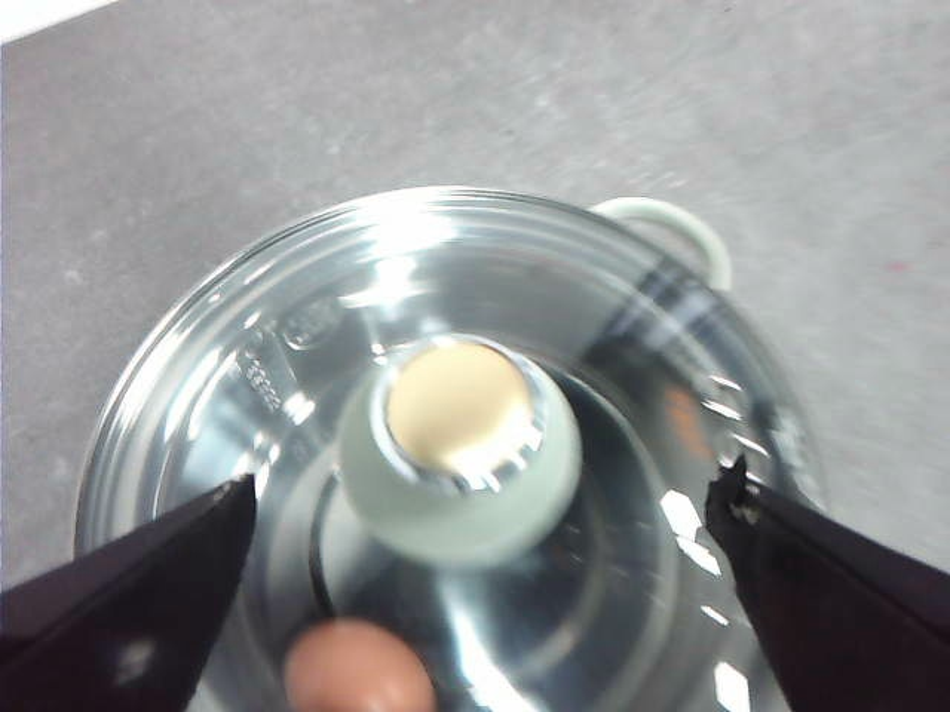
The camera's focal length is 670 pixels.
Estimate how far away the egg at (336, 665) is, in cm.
24.9
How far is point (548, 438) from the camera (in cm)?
20.0
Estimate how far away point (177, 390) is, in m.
0.24
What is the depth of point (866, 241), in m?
0.46
